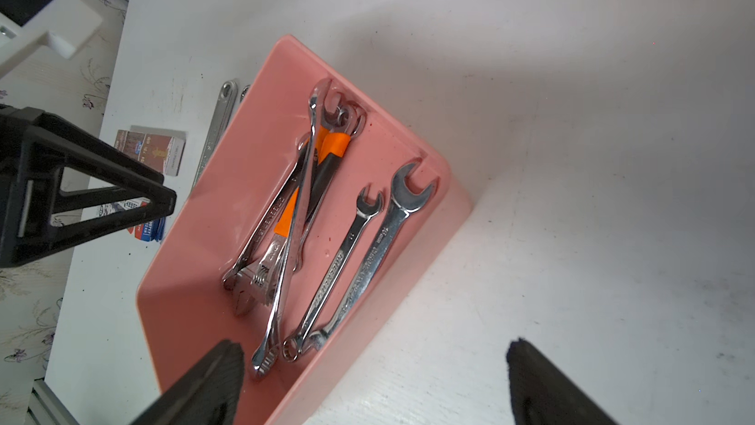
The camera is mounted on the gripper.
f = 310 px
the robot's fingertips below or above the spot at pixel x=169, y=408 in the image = above
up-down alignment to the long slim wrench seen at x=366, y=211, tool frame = down: 39 mm
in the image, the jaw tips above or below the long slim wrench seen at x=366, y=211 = below
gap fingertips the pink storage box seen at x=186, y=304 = 245 mm
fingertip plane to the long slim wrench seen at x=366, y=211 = 145 mm
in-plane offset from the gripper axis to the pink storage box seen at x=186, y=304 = left: 160 mm and down: 125 mm
